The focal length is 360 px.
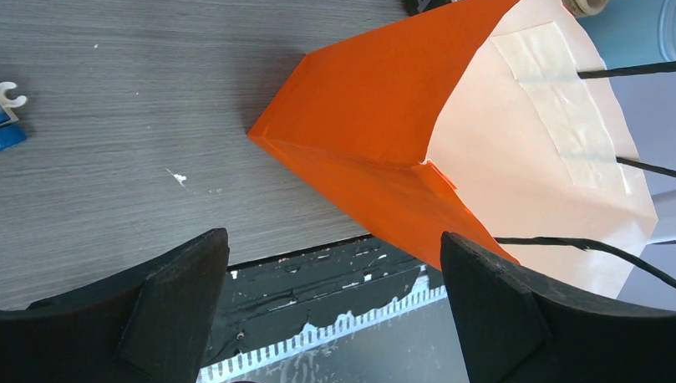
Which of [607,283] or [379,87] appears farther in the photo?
[607,283]

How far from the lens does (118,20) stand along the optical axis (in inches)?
11.89

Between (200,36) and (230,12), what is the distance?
0.037 meters

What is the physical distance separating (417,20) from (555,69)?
8.9 centimetres

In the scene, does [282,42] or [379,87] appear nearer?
[379,87]

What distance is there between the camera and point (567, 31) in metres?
0.191

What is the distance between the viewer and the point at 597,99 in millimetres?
214

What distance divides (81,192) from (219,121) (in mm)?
134

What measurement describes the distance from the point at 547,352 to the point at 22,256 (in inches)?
14.95

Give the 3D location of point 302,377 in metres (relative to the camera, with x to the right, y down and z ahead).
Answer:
(-0.046, 0.236, 0.455)

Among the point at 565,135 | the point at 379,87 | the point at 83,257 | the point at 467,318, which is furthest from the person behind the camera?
the point at 83,257

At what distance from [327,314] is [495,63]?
345 mm

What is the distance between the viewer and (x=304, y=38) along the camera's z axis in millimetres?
384

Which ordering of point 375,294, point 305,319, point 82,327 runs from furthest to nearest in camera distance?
point 375,294 → point 305,319 → point 82,327

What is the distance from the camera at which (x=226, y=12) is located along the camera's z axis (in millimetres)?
342

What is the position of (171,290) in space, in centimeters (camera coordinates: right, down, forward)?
(-4.6, 2.8, 10.0)

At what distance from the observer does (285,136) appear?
28.7cm

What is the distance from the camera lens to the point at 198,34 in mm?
334

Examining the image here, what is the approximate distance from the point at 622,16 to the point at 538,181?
412mm

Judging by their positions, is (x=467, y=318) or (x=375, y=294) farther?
(x=375, y=294)

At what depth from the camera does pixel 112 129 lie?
0.314m

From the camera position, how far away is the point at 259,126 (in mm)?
356

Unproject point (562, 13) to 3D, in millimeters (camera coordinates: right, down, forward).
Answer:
(116, -91, 184)
